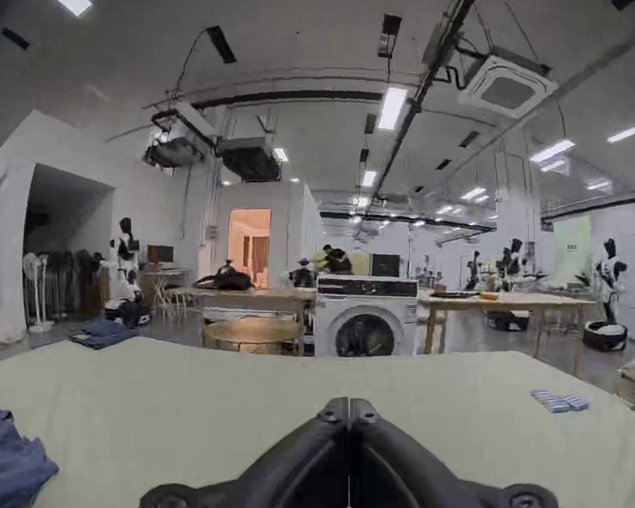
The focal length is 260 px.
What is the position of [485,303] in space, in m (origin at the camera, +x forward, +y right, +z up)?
(1.335, 1.032, -0.286)

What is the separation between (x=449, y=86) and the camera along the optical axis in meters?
4.590

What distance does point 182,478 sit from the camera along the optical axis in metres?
0.251

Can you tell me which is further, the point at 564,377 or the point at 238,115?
the point at 238,115

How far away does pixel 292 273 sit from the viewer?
9.611 ft

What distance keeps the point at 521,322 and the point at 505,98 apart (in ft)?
11.190

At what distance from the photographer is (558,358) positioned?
1867mm

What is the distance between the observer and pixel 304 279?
2.857 metres

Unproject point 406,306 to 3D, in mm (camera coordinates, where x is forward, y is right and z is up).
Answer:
(1369, 505, -290)

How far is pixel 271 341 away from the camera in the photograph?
5.086 feet

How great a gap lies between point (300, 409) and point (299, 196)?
6358mm

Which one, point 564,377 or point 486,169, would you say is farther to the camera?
point 486,169

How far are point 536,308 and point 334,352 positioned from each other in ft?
4.669

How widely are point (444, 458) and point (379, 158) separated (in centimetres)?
936.8

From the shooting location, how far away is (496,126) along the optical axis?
5.601 meters

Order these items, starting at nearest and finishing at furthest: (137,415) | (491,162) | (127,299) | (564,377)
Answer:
(137,415)
(564,377)
(127,299)
(491,162)

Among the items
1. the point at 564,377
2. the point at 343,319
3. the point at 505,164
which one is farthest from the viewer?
the point at 505,164

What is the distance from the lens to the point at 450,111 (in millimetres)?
5604

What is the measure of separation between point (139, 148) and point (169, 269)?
2.922 metres

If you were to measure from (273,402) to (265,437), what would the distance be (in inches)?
5.82

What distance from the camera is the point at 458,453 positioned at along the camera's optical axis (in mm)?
307

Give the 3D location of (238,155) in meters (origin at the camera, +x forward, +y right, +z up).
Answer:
(5.316, -1.750, 2.190)

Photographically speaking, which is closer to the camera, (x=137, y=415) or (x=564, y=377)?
(x=137, y=415)
